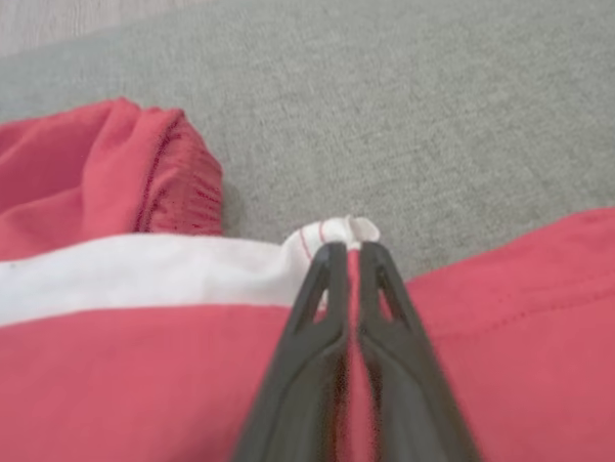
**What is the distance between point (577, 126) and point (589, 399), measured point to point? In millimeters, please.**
86 mm

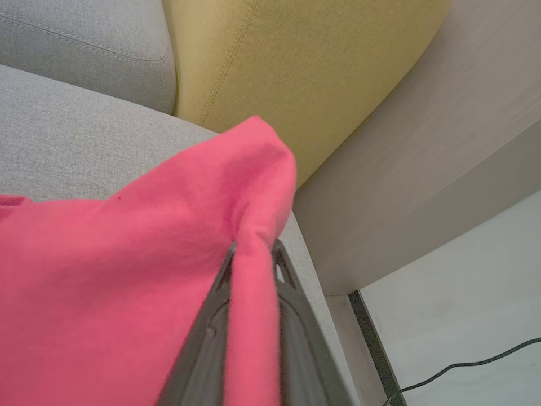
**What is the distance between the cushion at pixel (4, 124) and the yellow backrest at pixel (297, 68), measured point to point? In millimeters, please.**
347 mm

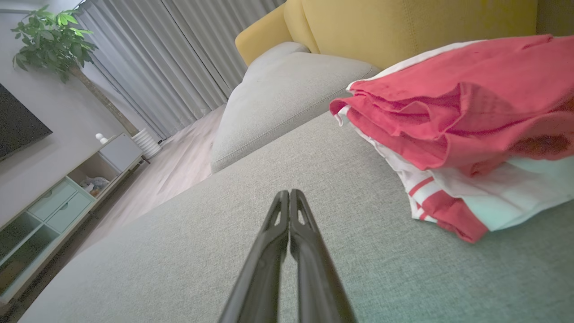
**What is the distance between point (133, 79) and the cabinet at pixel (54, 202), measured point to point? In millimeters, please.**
2261 mm

